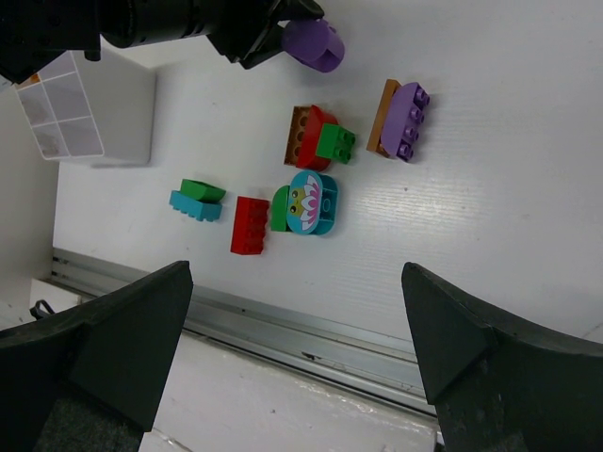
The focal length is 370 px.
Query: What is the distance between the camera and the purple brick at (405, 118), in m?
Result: 0.305 meters.
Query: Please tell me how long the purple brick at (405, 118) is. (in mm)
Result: 62 millimeters.
